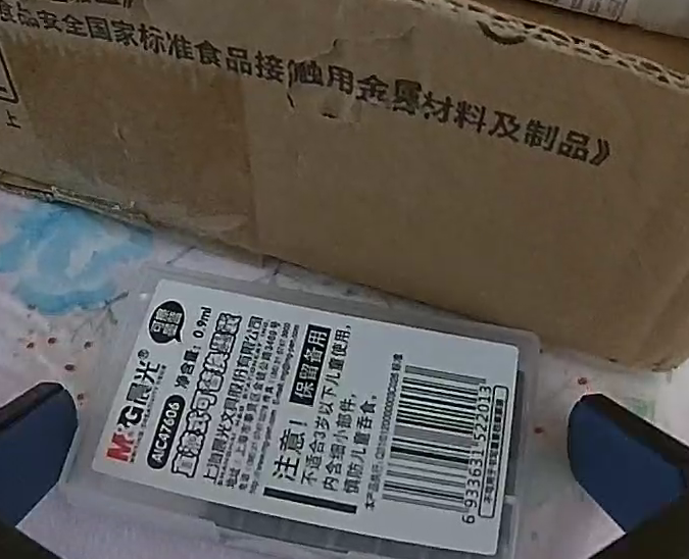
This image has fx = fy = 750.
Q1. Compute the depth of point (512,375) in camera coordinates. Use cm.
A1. 15.2 cm

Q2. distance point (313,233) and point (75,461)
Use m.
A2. 0.066 m

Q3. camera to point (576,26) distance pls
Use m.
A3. 0.196 m

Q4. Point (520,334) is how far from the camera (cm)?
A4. 16.0 cm

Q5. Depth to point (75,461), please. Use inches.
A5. 5.5 in

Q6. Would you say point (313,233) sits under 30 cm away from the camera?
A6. Yes

